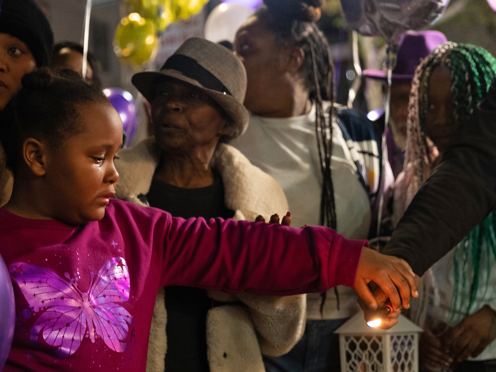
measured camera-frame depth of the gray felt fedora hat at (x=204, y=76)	193 cm
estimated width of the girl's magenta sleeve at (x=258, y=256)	14 cm
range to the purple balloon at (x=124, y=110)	303 cm
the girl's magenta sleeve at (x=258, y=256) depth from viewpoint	178 cm
